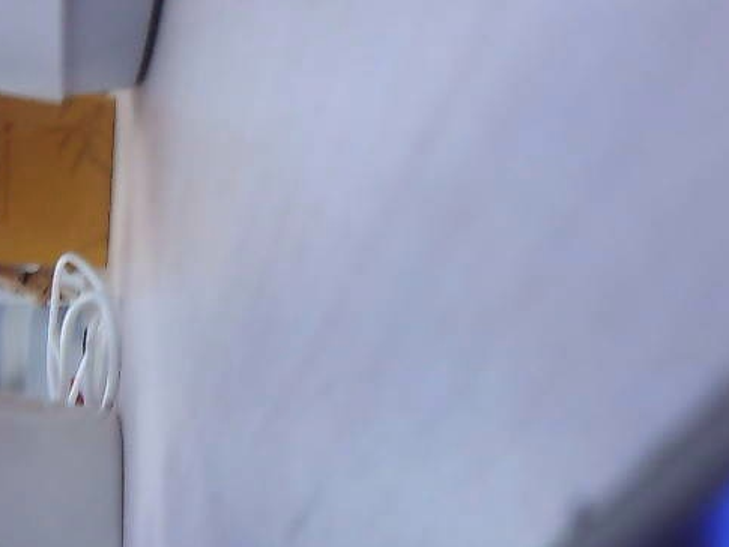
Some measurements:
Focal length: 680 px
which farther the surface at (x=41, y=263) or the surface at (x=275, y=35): the surface at (x=41, y=263)
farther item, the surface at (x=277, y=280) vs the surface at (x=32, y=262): the surface at (x=32, y=262)
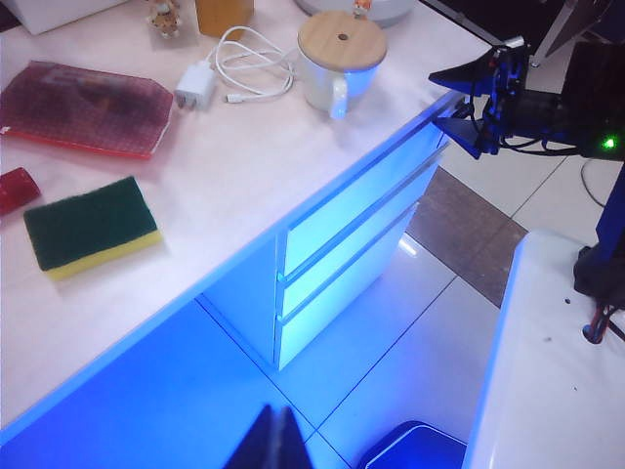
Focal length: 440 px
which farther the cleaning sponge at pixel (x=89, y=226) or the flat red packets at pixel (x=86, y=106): the flat red packets
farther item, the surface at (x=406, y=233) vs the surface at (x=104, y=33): the surface at (x=406, y=233)
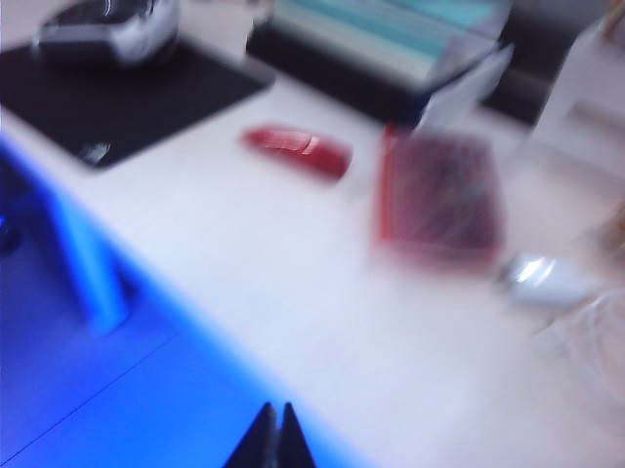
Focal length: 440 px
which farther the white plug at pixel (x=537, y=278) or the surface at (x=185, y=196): the surface at (x=185, y=196)
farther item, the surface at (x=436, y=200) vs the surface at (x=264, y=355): the surface at (x=436, y=200)
